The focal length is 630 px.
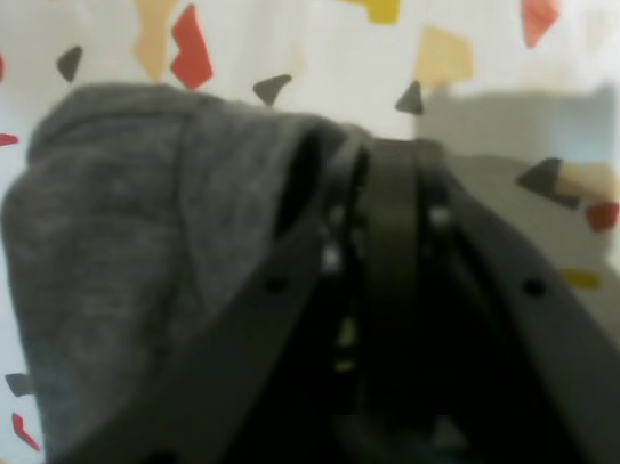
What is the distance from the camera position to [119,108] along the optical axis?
13.5 centimetres

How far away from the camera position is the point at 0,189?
0.16 m

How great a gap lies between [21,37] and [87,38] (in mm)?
17

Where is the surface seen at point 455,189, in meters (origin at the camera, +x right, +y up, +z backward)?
(0.025, 0.007, -0.106)

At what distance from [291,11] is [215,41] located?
18 mm

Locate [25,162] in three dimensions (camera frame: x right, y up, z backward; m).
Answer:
(-0.064, 0.016, -0.154)

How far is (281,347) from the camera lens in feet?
0.24

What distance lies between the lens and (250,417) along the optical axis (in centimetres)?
6.6

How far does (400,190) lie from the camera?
0.307 ft

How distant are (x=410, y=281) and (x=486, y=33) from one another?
0.164 ft

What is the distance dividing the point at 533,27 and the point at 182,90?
7.1 cm

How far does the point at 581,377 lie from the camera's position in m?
0.07

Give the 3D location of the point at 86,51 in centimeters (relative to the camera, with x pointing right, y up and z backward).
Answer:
(-4.7, 3.8, -14.2)

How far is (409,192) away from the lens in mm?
93

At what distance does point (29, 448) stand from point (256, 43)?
5.06 inches

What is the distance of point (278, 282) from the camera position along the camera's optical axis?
88 mm

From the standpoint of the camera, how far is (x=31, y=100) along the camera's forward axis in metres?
0.15

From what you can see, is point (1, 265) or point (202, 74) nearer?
point (202, 74)

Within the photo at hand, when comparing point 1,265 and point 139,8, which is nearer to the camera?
point 139,8

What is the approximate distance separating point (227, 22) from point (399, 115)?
0.04 m
